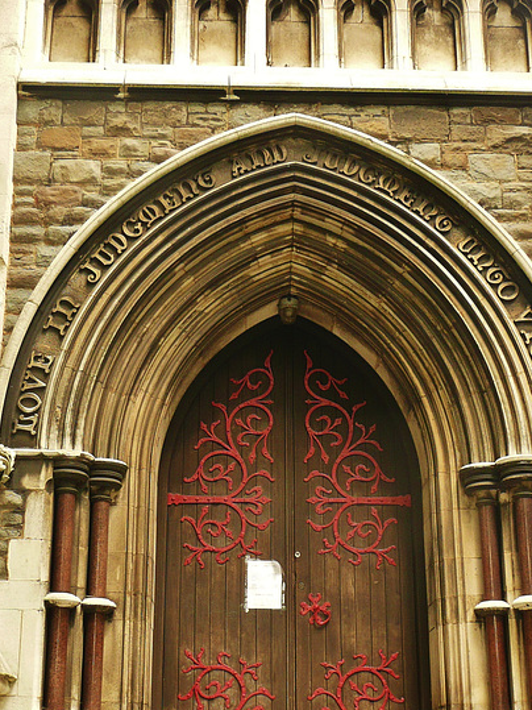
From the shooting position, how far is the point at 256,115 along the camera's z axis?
333 inches

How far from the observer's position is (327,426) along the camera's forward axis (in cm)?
879

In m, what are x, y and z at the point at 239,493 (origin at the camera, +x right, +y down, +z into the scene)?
(-0.19, 0.99, 8.57)

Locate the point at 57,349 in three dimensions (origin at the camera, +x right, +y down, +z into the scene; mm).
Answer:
(-1371, -34, 7879)

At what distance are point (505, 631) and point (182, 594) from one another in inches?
87.7

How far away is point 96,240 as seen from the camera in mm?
8130

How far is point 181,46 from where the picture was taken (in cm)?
865

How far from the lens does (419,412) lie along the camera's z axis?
8.44m

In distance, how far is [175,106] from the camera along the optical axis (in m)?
8.46

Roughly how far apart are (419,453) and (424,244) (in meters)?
1.49

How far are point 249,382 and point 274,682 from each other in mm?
2167

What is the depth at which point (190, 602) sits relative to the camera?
8.30m

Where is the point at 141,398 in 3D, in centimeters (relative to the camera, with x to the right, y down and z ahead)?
(-85, 30, 821)

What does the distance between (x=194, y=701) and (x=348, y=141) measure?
399 centimetres

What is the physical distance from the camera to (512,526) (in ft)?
25.5

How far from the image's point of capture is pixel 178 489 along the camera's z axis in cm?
857

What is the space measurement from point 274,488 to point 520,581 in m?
1.92

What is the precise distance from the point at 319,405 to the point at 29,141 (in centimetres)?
279
